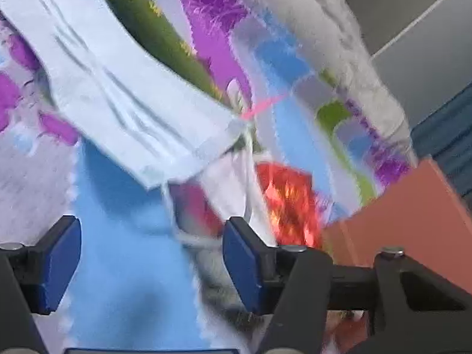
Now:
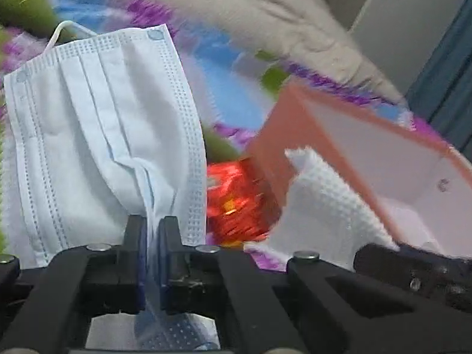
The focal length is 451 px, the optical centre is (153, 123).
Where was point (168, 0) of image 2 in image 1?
out of view
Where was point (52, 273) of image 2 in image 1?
on the gripper
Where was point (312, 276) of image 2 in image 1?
on the gripper
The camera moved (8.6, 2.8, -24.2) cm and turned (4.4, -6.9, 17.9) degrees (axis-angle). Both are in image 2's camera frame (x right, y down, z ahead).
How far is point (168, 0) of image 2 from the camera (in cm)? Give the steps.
In image 1: out of view, so can't triangulate
Depth ≈ 76.5 cm
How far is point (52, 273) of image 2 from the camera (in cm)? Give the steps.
In image 1: it moves with the camera, so can't triangulate
Depth ≈ 8.8 cm
